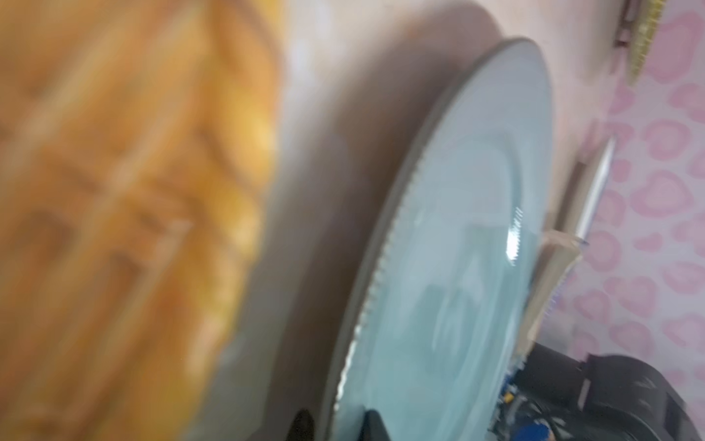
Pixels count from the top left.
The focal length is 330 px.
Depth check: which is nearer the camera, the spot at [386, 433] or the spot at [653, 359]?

the spot at [386, 433]

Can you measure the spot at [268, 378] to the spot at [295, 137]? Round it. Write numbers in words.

six centimetres

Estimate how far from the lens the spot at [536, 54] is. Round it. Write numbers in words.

twelve centimetres

